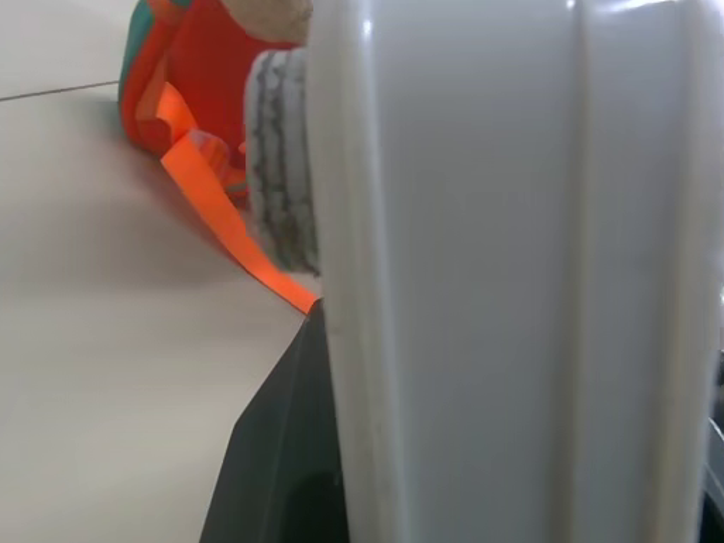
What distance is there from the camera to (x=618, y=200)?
5.8cm

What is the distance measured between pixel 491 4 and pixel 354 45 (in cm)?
1.5

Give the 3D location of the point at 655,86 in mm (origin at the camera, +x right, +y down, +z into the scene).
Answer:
(30, -19, 55)

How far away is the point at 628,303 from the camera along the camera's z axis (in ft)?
0.20

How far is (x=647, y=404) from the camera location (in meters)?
0.06

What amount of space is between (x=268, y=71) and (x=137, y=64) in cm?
34.8

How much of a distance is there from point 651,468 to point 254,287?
32.5cm

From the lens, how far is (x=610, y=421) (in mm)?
64

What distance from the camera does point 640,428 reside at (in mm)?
64

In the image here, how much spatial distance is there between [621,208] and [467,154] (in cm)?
1.8

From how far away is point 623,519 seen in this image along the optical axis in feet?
0.22

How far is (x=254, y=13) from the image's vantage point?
31.0cm

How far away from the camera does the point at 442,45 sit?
0.188 ft

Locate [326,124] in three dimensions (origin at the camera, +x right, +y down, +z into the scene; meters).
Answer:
(-0.004, -0.016, 0.059)

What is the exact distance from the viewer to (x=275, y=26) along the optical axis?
311mm

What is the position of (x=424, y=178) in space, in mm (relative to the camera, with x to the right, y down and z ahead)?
(7, -10, 59)

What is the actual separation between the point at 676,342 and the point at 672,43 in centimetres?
3.2
